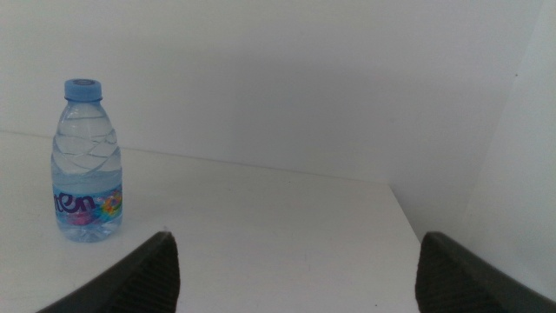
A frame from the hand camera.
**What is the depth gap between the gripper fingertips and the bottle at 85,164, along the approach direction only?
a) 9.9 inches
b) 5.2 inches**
a) 9.9 inches

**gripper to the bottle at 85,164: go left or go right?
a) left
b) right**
a) left

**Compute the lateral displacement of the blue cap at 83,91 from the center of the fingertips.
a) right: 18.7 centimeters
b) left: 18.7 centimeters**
b) left: 18.7 centimeters

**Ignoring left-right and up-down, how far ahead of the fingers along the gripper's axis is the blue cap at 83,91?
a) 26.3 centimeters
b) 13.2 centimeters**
a) 26.3 centimeters

